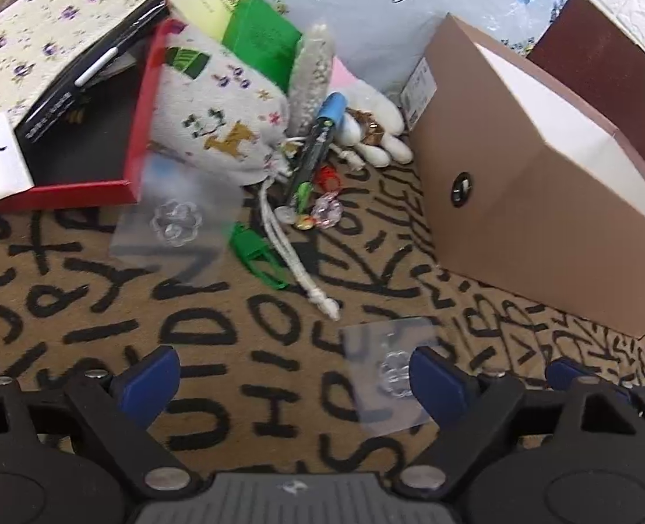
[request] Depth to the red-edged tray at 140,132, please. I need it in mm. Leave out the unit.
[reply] 177
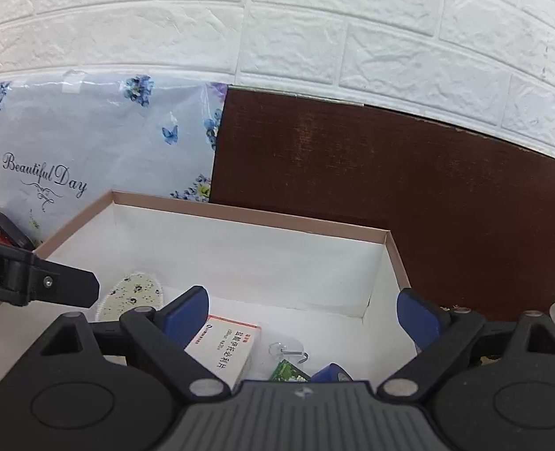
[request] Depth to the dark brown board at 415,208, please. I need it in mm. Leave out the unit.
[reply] 302
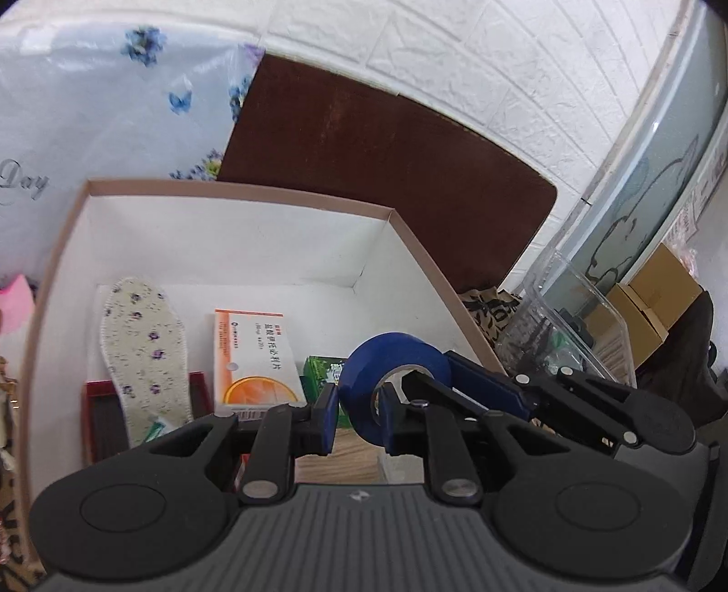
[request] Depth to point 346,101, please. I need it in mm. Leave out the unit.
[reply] 245
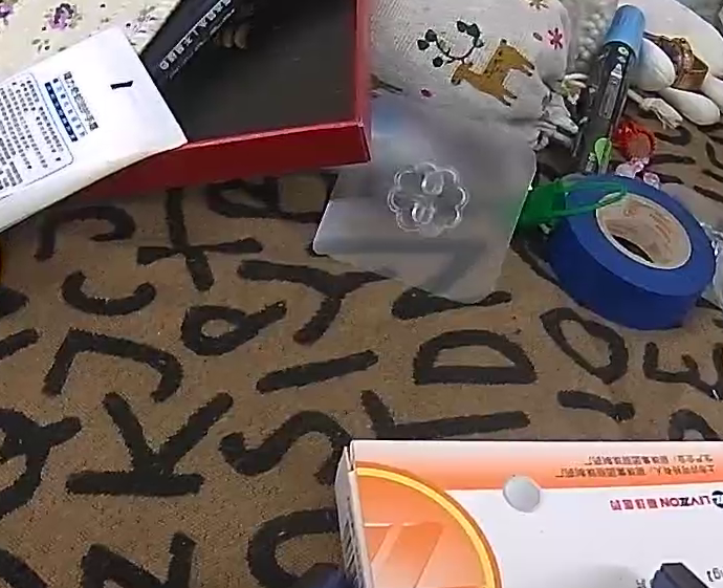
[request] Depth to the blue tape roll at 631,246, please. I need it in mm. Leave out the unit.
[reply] 244
